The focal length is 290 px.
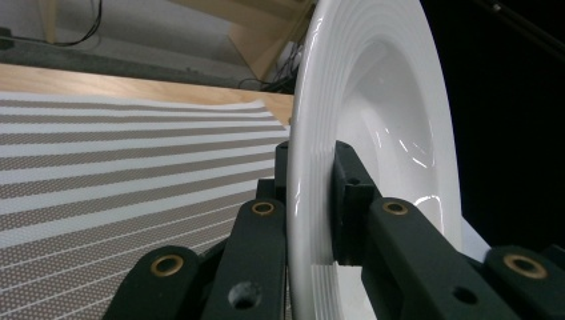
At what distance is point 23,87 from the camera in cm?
26.1

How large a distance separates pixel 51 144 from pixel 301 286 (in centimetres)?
24.1

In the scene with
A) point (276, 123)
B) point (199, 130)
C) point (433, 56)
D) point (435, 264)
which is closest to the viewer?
point (435, 264)

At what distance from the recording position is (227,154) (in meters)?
0.321

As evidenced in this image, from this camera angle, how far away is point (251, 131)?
373mm

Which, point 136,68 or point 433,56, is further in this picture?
point 136,68

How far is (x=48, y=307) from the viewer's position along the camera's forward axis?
0.160 metres

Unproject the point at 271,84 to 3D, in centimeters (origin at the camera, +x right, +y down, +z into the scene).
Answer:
(-6.2, -46.6, 180.5)

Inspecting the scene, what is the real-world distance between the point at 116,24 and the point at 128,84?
1612mm

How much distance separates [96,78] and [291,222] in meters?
0.339

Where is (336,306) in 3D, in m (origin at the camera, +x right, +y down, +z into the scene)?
(0.016, 0.043, 0.084)

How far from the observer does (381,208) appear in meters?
0.073

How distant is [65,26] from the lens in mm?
1339

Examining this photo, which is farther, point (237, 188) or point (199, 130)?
point (199, 130)

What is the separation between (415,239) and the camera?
0.202 ft

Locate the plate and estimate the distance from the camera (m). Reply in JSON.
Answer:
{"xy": [380, 120], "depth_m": 0.190}

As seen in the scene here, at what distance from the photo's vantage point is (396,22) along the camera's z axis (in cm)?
16.0

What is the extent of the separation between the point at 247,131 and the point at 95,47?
1.420 meters
